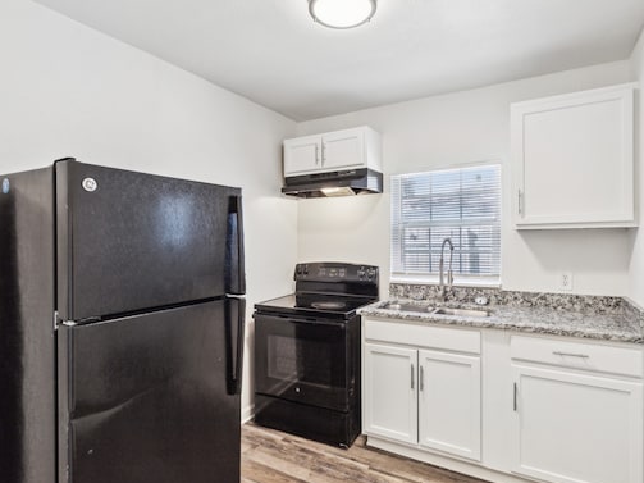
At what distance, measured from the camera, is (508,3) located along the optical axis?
1774mm

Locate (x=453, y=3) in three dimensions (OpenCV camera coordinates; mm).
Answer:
(619, -1115, 1779)

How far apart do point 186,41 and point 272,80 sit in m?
0.66

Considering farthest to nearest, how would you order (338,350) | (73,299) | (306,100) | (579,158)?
(306,100) > (338,350) > (579,158) > (73,299)

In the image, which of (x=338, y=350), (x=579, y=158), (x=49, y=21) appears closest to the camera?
(x=49, y=21)

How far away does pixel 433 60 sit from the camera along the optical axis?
7.72 ft

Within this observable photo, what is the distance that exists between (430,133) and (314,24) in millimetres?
1379

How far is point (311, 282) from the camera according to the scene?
3.42m

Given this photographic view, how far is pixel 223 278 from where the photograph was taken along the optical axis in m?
1.64

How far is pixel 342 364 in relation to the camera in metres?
2.56

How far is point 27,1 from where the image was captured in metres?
1.77

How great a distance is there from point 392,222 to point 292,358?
1349 millimetres

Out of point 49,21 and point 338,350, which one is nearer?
point 49,21

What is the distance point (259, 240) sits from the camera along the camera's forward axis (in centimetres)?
312

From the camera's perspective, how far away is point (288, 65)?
2443mm

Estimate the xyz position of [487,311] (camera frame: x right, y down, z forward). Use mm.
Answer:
(1116, 476, 2560)

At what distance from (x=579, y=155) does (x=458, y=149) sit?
848 millimetres

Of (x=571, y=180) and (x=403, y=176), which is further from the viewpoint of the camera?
(x=403, y=176)

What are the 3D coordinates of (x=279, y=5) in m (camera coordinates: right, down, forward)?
(-0.20, -1.11, 1.80)

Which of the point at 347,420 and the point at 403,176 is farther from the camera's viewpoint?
the point at 403,176

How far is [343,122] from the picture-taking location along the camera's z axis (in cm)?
338

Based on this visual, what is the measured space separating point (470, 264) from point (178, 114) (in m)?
2.31

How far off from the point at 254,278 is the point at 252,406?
998 millimetres
